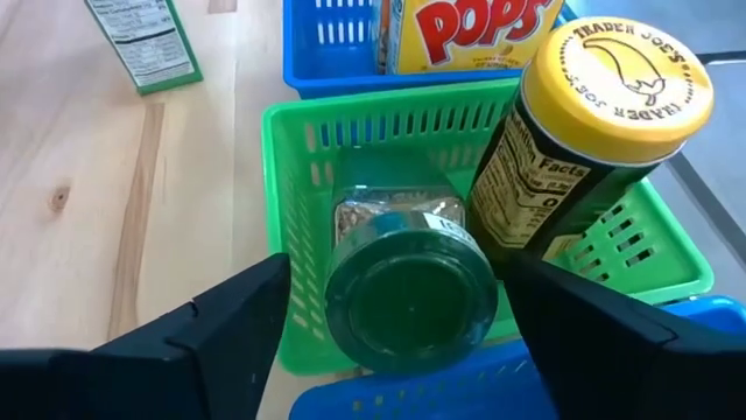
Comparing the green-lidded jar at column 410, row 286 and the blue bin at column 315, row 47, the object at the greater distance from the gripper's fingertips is the blue bin.
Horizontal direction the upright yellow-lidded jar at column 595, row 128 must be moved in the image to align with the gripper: left.
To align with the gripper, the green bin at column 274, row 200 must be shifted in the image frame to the right.
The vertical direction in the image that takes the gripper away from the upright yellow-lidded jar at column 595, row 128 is down.
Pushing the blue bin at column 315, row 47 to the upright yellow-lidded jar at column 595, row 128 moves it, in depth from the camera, closer
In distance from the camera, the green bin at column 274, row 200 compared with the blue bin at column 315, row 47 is closer.
